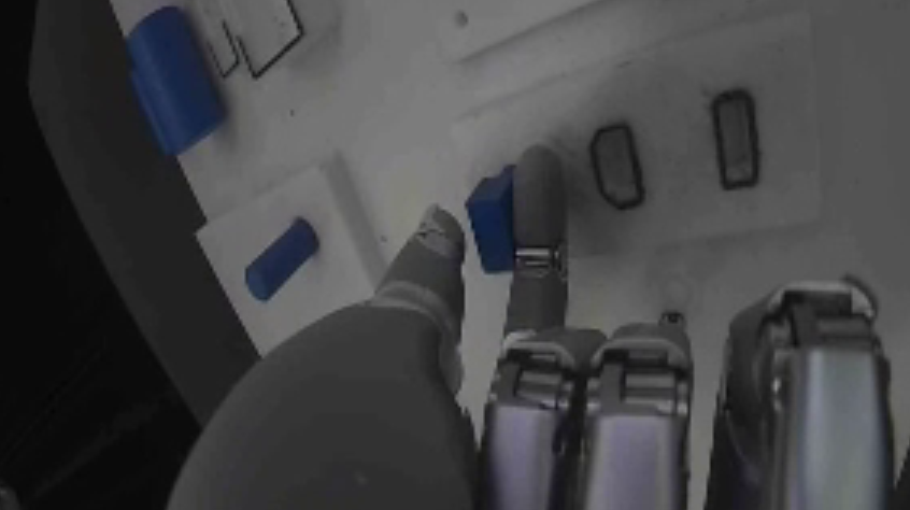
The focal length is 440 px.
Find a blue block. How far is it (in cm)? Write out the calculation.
Location: (182, 104)
Endpoints: (146, 18), (199, 140)
Apparent size = sqrt((199 - 146)**2 + (140 - 18)**2) = 133 px
Real size ~ 6.1 cm
Distance = focal length * real size / apparent size = 440 * 6.1 / 133 = 20.2 cm
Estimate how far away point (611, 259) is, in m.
0.16
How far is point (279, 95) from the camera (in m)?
0.20
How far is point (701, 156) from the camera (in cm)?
11.7
